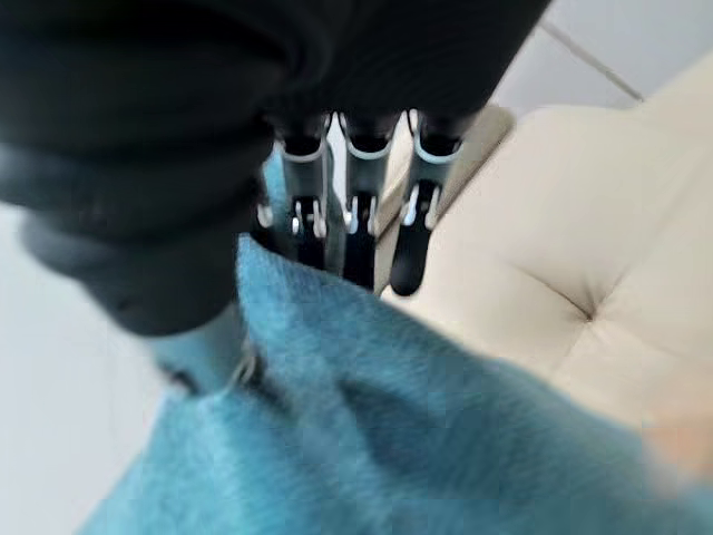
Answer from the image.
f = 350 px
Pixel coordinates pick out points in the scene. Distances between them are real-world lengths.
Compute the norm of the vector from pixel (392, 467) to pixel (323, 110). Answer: 7.9 cm.
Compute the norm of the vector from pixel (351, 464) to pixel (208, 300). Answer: 4.8 cm.
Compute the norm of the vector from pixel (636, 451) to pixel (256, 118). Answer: 18.6 cm.
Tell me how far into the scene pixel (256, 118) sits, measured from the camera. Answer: 5.5 cm.
